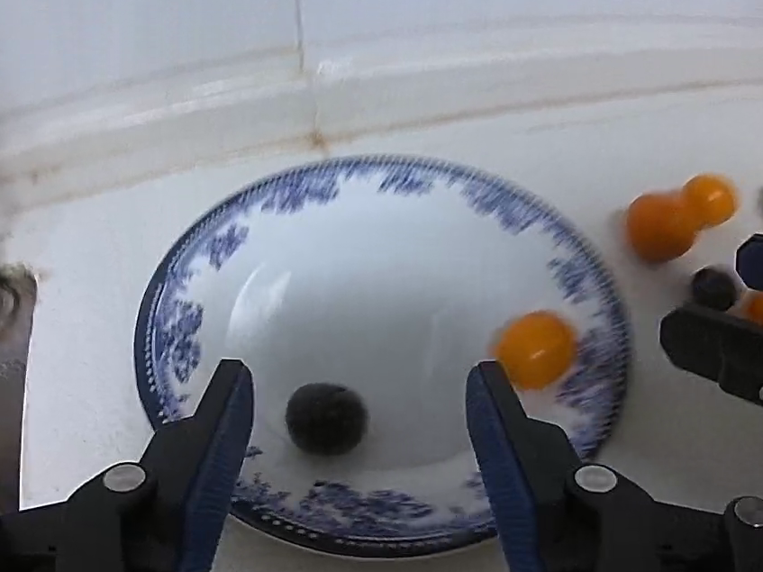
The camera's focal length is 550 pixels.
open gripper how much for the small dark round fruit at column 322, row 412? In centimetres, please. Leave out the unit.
3.1

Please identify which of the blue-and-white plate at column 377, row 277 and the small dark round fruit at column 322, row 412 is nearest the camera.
small dark round fruit

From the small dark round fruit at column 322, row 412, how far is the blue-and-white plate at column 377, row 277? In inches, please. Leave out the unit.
3.4

